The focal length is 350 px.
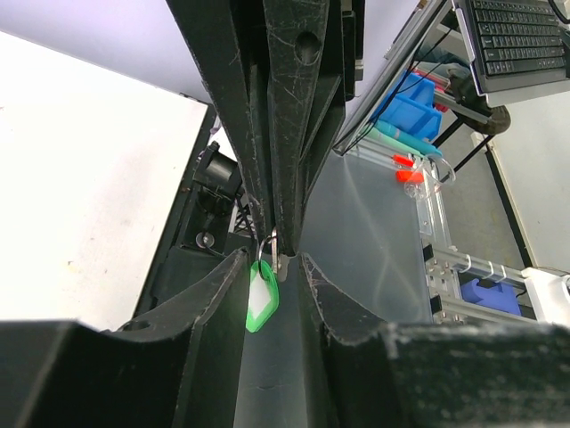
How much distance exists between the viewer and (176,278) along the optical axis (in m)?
0.544

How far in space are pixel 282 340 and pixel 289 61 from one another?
50.4 cm

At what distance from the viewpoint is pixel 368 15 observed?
620mm

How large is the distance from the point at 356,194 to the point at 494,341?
77.4cm

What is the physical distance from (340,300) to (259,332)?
48.3 cm

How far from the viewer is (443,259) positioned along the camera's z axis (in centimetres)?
75.0

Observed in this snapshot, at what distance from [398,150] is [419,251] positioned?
0.986 feet

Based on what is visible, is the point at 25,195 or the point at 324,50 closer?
the point at 324,50

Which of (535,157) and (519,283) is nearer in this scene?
(519,283)

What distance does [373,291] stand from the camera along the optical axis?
0.671m

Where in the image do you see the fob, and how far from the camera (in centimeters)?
(261, 300), 14.2 centimeters

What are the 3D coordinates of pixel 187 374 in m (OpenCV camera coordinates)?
(-0.017, 0.028, 0.061)

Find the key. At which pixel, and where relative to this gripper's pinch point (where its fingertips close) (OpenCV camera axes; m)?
(277, 259), offset (0.003, 0.000, -0.004)

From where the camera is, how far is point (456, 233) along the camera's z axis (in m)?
2.095

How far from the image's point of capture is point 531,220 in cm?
225.3

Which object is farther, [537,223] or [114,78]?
[537,223]

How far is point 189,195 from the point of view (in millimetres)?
628

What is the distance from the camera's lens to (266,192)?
0.137 m

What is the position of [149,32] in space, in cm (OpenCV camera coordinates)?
(-26.2, -36.2, 67.8)
